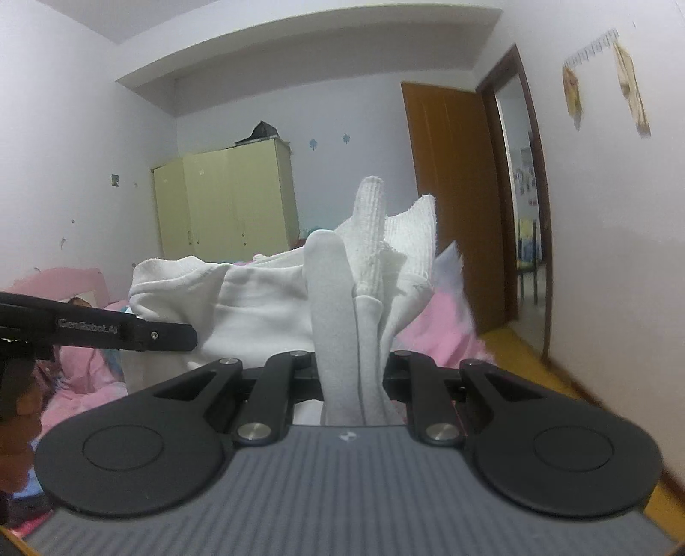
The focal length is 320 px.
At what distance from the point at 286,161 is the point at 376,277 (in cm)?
246.9

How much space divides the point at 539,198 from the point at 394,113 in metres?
1.38

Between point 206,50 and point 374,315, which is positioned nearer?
point 374,315

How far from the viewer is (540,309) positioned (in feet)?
8.42

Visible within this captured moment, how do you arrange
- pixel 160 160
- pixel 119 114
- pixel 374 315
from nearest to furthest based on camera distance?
pixel 374 315, pixel 119 114, pixel 160 160

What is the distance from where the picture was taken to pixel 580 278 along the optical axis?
135.6cm

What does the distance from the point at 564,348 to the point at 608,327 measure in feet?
1.56

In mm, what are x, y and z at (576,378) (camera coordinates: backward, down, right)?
(-1377, 651, 1288)

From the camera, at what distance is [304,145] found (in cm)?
254.4

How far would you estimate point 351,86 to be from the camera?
2.42 m

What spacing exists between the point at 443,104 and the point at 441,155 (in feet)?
1.40

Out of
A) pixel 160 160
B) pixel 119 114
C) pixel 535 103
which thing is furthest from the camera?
pixel 160 160

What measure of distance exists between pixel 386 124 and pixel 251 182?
47.27 inches

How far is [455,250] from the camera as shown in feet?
2.79

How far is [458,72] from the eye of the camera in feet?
7.64

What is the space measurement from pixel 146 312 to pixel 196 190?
2293 millimetres

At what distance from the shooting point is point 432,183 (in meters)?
2.21

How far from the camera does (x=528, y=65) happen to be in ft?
4.66

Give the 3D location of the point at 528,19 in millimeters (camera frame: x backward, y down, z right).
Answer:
(-1187, -1391, 1031)

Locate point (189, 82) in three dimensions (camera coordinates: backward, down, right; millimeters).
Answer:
(-2449, -1741, -1518)

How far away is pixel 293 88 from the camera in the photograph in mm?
2443

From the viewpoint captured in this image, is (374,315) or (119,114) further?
(119,114)

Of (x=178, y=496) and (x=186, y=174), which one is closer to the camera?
(x=178, y=496)
